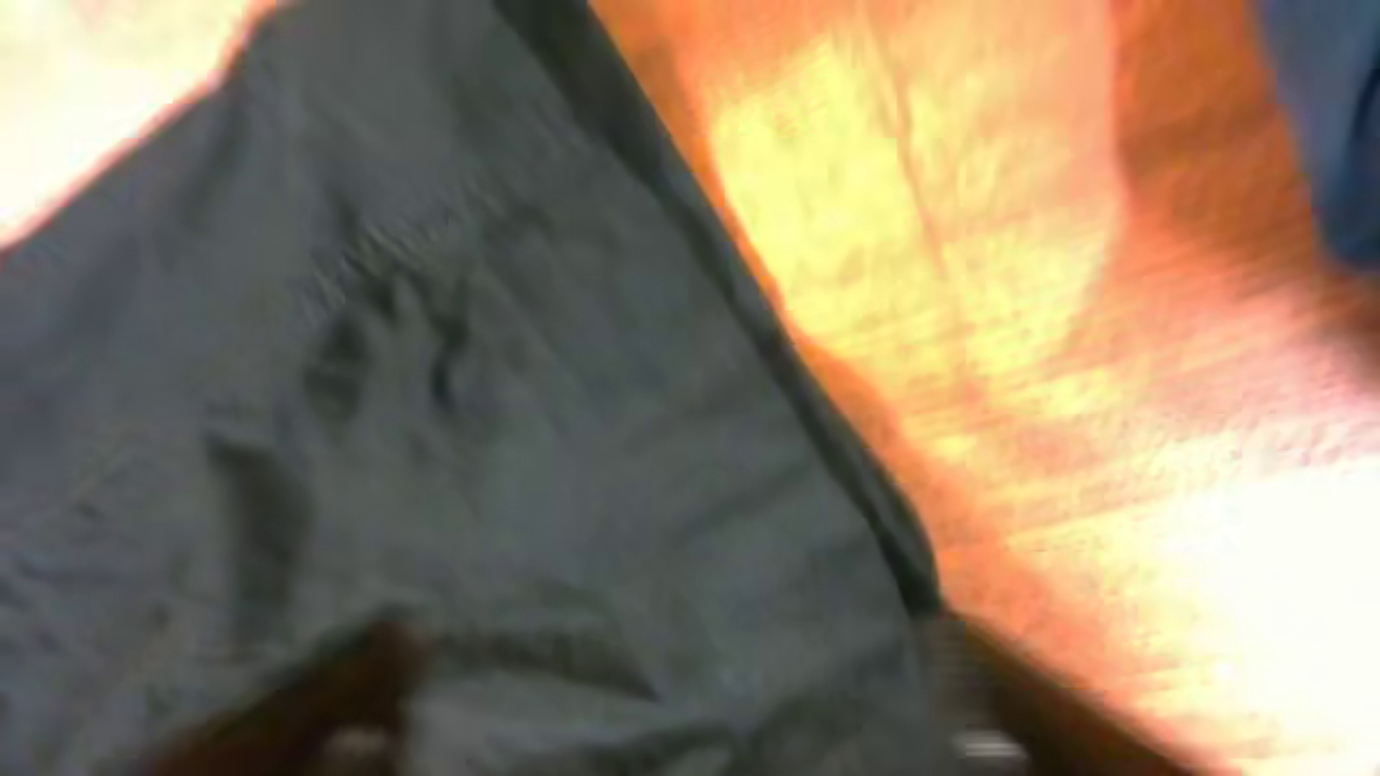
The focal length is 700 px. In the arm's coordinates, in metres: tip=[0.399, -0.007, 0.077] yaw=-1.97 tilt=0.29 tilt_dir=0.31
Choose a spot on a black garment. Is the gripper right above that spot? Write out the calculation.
Black garment: pixel (404, 380)
Spot straight below the gripper: (749, 456)
Offset right in the picture ≈ -0.097 m
Offset up in the picture ≈ 0.014 m
Picture right, in the arm's axes = (cos(yaw), sin(yaw)) = (cos(-1.97), sin(-1.97)) = (-0.389, -0.921)
Picture up, in the arm's axes = (-sin(yaw), cos(yaw)) = (0.921, -0.389)
Move = offset right × picture right + offset up × picture up = -0.097 × (-0.389, -0.921) + 0.014 × (0.921, -0.389) = (0.051, 0.084) m
Goal = tip + move = (0.399, -0.007) + (0.051, 0.084) = (0.450, 0.077) m
Length of the move = √(0.051² + 0.084²) = 0.098 m
Lined up (within 0.02 m)? 0.098 ≥ 0.02, so no
